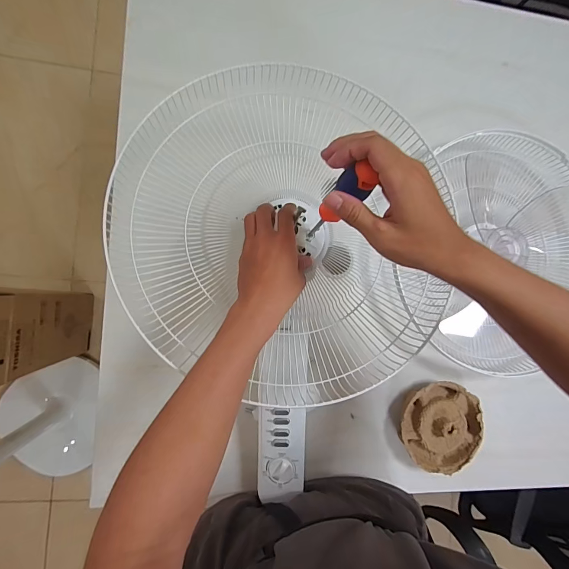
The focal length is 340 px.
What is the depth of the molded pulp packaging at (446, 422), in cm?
63.3
